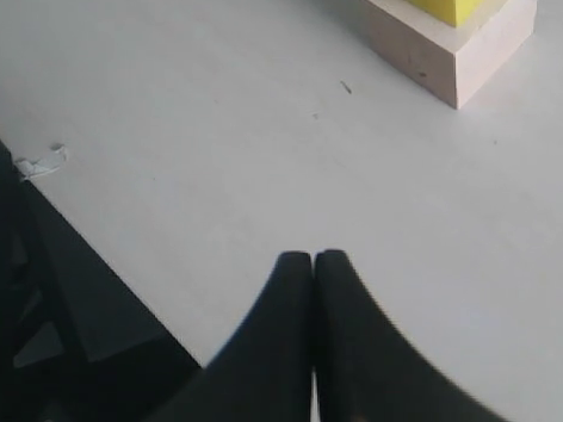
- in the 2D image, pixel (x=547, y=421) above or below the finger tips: below
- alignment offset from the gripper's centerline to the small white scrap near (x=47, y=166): 21 cm left / 12 cm down
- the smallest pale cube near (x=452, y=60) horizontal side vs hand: right
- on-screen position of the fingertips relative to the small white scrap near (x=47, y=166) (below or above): below
